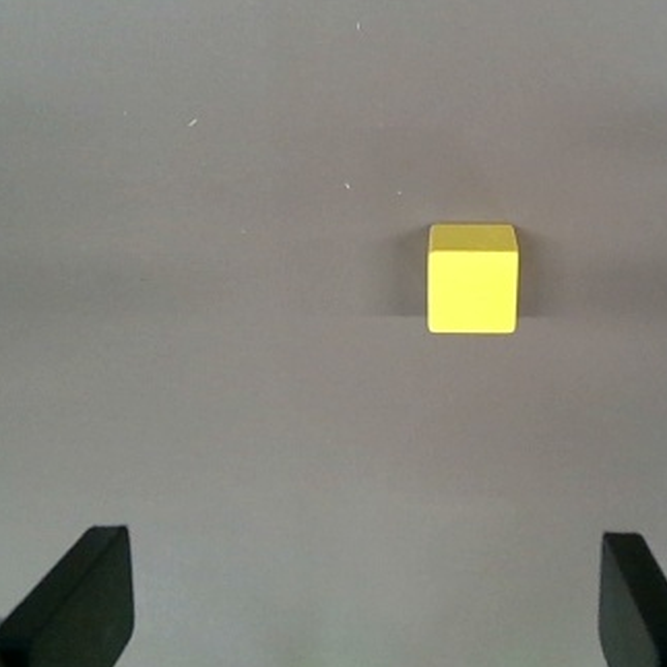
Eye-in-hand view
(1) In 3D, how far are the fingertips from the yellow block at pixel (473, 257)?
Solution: approximately 11 in
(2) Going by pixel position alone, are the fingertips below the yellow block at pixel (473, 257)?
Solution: yes
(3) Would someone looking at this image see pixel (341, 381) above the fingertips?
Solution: yes
